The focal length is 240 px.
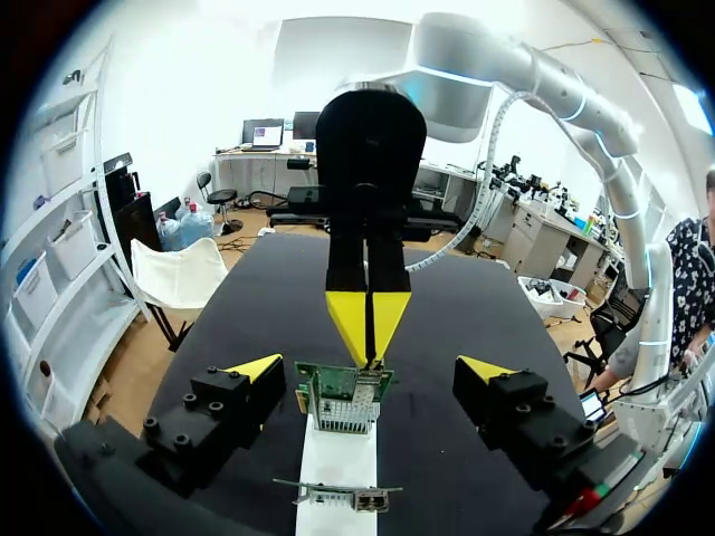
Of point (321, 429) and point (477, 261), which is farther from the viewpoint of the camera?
point (477, 261)

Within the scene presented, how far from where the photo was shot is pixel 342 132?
121 mm

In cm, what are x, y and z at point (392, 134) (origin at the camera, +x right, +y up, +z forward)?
(1.4, 8.3, 12.3)

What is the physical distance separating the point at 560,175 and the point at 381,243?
11.447ft

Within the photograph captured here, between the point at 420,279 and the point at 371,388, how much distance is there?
363 mm

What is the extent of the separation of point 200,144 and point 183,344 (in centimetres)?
258.6

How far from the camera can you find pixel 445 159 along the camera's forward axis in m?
2.400

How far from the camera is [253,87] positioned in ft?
6.637

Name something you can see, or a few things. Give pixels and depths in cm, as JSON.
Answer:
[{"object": "optical module", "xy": [341, 396], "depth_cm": 16.0}, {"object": "white rack", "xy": [335, 465], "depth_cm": 18.6}]

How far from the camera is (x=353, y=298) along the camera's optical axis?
5.13 inches

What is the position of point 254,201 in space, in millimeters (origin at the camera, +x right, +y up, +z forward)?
(-1469, 922, 2671)

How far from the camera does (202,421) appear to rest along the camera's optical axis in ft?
0.146

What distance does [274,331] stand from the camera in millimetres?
332

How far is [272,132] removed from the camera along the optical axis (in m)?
2.187

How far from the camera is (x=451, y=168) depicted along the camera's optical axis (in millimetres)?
2265

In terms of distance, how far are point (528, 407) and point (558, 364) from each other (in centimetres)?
43.8

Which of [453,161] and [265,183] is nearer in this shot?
[453,161]
